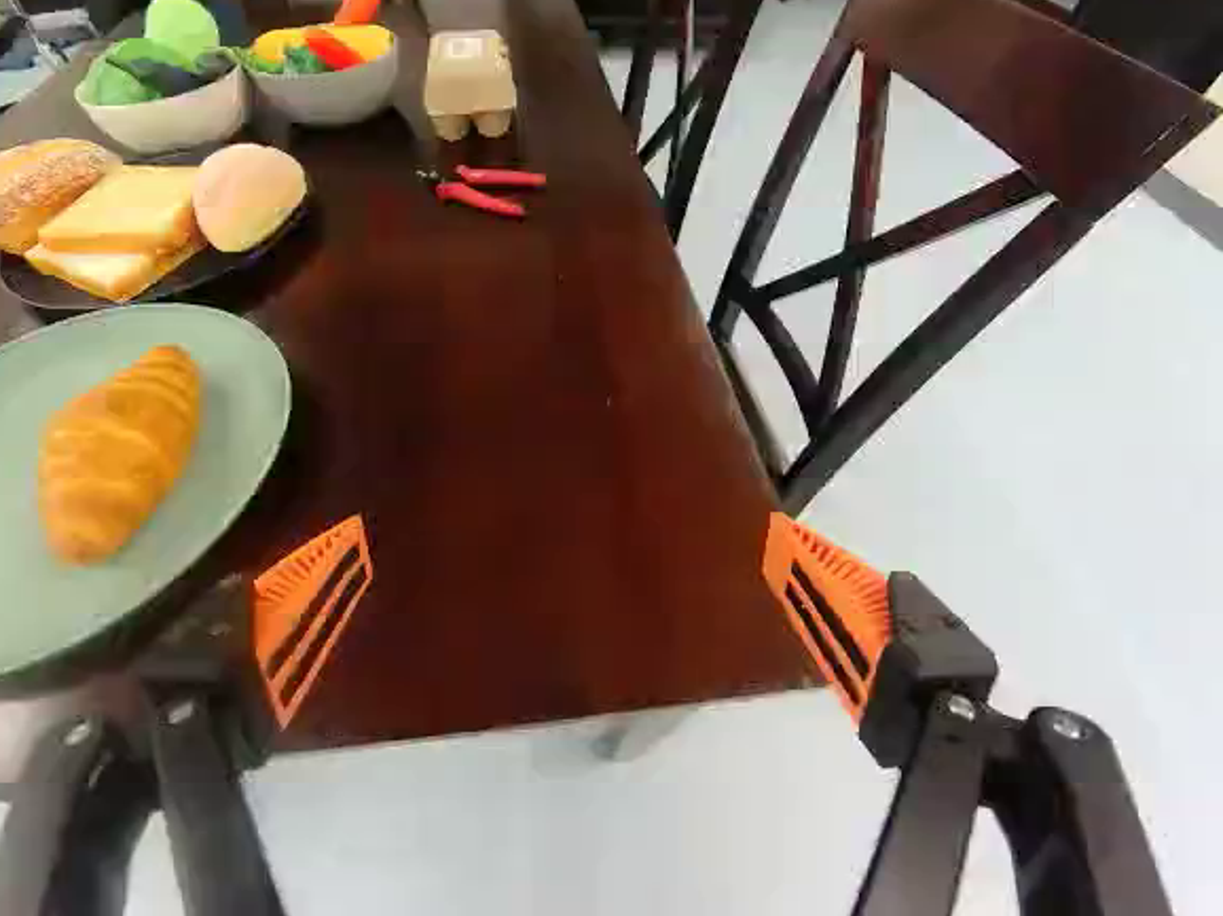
Measured across, the croissant comes to 68 millimetres.
Of the two, the dark table and the dark plate seen at (212,269), the one nearest the camera is the dark table.
In real life, the croissant is about 119 millimetres long.
From the camera's viewpoint, the farther of the croissant and the egg carton is the egg carton.
The round green plate seen at (225,519) and the egg carton are 463 millimetres apart.
